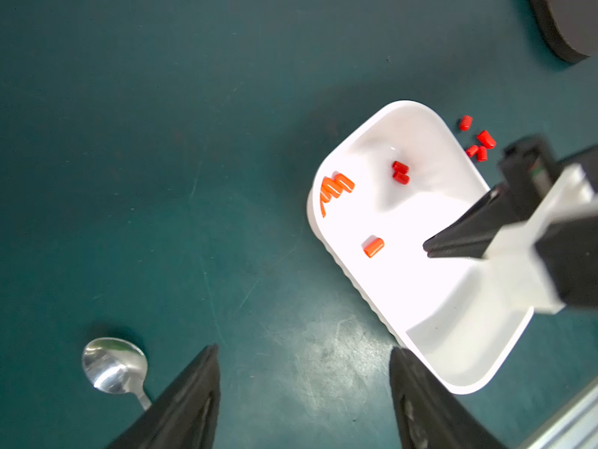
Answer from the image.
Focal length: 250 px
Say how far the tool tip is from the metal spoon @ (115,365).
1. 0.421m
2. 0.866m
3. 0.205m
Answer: 3. 0.205m
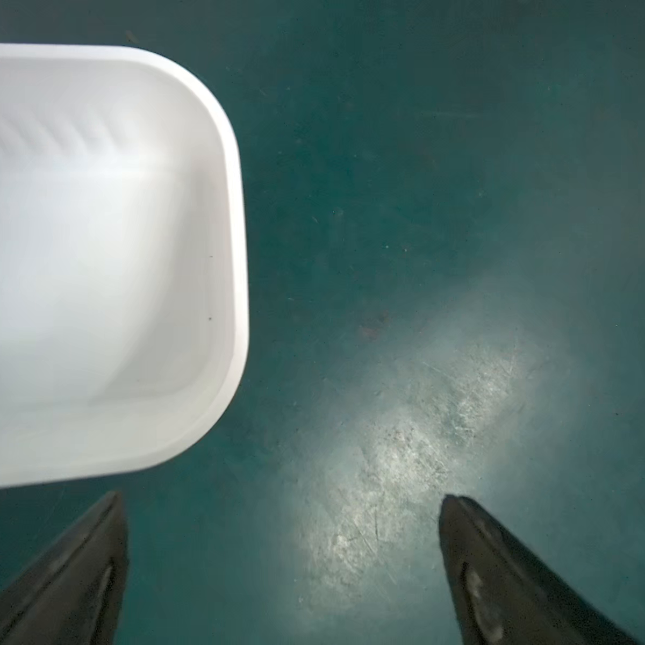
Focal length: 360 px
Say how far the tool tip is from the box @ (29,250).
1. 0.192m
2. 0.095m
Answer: 1. 0.192m
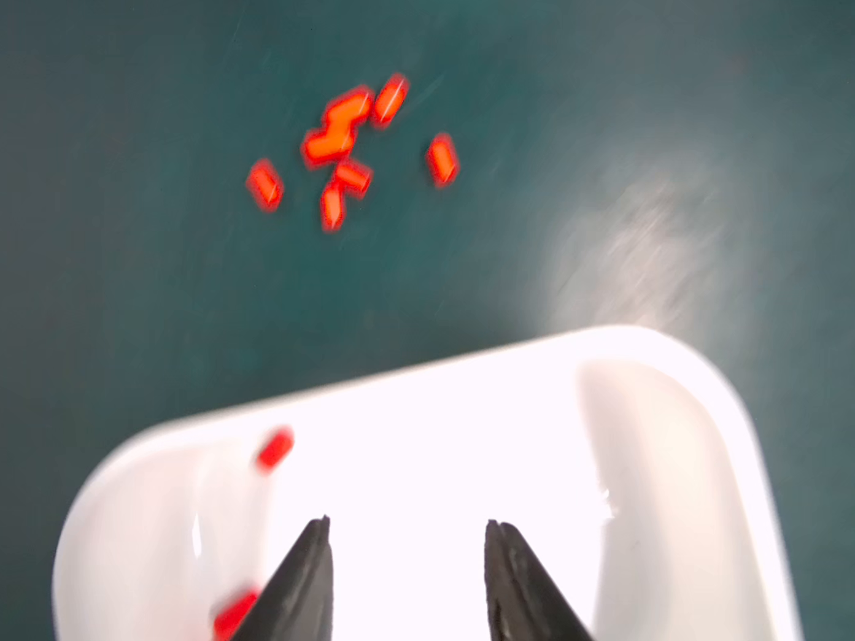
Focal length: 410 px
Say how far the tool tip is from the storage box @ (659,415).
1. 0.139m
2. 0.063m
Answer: 1. 0.139m
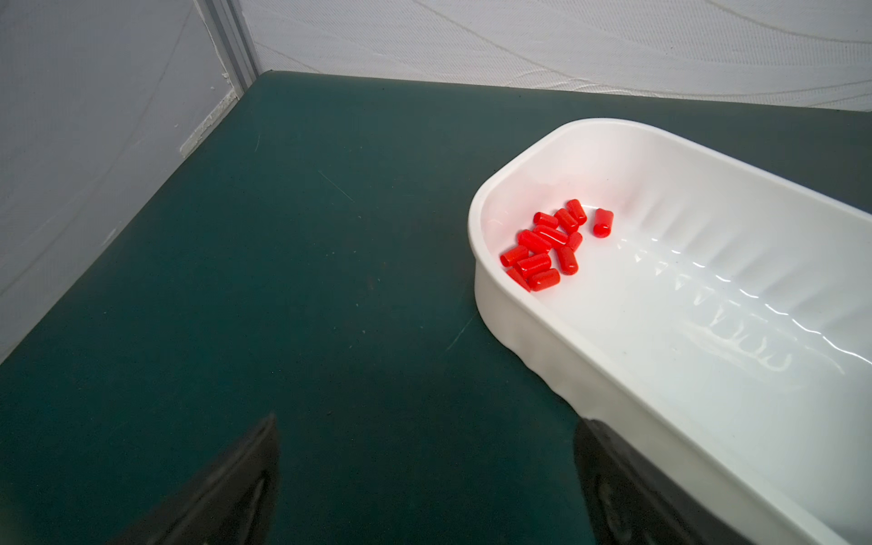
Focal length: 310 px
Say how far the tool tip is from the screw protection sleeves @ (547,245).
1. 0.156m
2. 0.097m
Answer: 1. 0.156m
